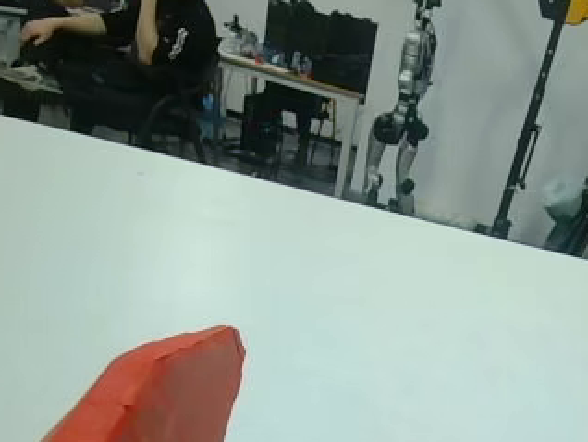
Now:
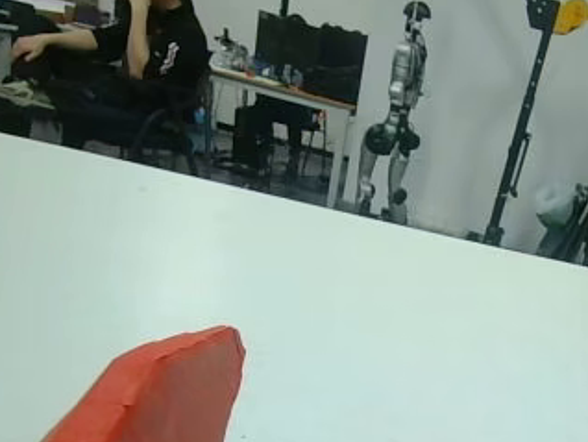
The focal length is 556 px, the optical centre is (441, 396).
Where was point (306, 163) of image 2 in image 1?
[314, 152]
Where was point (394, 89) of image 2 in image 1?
[403, 78]
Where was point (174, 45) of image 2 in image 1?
[183, 30]
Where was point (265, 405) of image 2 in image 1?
[264, 398]
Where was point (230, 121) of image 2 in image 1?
[239, 108]
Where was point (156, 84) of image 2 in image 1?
[164, 69]
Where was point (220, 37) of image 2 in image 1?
[230, 24]
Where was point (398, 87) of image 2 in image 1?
[407, 76]
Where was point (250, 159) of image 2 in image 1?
[258, 147]
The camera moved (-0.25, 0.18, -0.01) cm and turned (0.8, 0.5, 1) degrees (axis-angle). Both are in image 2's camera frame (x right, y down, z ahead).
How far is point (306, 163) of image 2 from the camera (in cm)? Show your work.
Same point in image 1: (314, 152)
Lens distortion: small
Without the rotation = (314, 152) rotated by (-0.8, -0.5, -1) degrees = (306, 163)
Parallax in x = 306 - 306 = 0 px, too small to triangulate
Estimated depth ~ 333.8 cm
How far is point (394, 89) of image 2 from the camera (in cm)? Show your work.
Same point in image 1: (403, 78)
Lens distortion: small
Without the rotation = (403, 78) rotated by (-0.8, -0.5, -1) degrees = (393, 89)
Parallax in x = 393 - 394 = -1 px, too small to triangulate
Estimated depth ~ 254.9 cm
